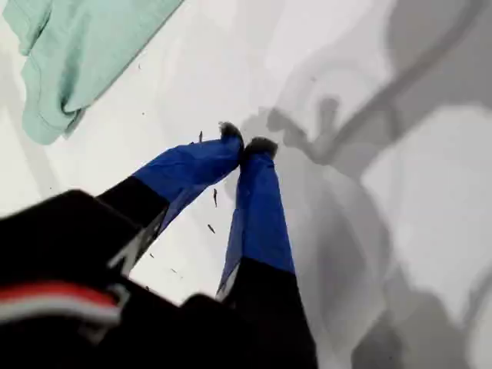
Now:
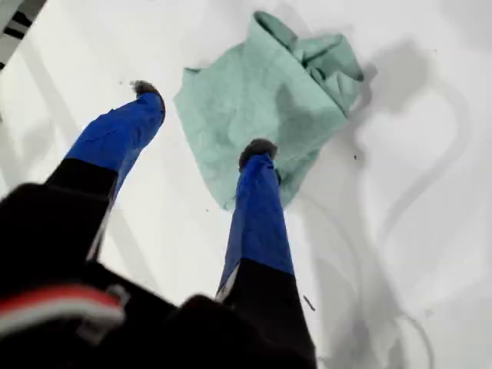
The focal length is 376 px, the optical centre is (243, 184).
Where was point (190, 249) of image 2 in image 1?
[78, 150]
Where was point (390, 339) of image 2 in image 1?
[370, 263]
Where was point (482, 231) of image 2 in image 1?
out of view
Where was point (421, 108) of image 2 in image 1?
out of view
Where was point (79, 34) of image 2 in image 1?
out of view
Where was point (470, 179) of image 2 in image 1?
out of view
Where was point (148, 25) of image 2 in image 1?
out of view
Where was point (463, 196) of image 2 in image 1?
out of view
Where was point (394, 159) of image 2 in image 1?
out of view
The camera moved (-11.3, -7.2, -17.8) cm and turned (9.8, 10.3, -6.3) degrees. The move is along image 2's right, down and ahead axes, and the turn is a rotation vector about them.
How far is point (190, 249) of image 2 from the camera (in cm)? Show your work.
In image 1: (78, 150)
Lens distortion: small
Corrected for the turn = (78, 150) rotated by (-9.8, -10.3, 6.3) degrees = (-8, 191)
Disparity in x = -8 - 190 = -198 px
Pixels from centre = -8 - 243 = -251 px
Depth = (focal length · move right - pixels from centre · move ahead) / disparity = (376 · (-11.3) - (-251) · (-17.8)) / (-198) = (-4248.8 - 4467.8) / (-198) = -8716.6 / (-198) = 44.0 cm
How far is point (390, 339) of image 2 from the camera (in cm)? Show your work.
In image 1: (370, 263)
Lens distortion: small
Corrected for the turn = (370, 263) rotated by (-9.8, -10.3, 6.3) degrees = (290, 339)
Disparity in x = 290 - 390 = -100 px
Pixels from centre = 290 - 243 = 47 px
Depth = (focal length · move right - pixels from centre · move ahead) / disparity = (376 · (-11.3) - 47 · (-17.8)) / (-100) = (-4248.8 - (-836.6)) / (-100) = -3412.2 / (-100) = 34.1 cm
